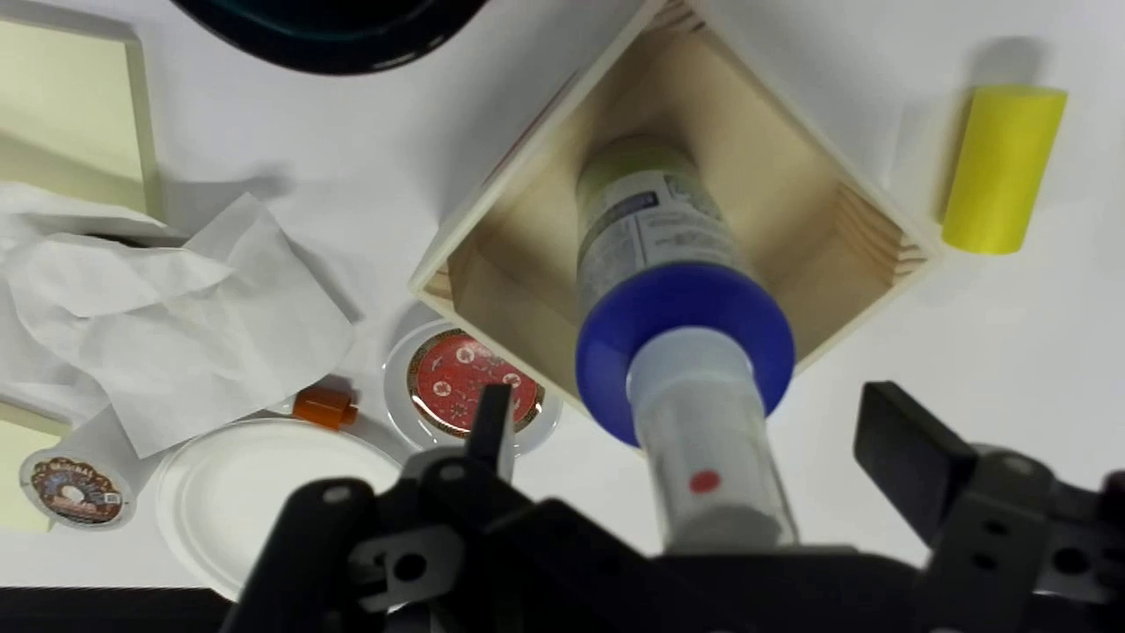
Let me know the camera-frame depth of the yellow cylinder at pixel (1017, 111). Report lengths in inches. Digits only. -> 9.3
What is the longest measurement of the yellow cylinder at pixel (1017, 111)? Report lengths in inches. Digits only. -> 2.5
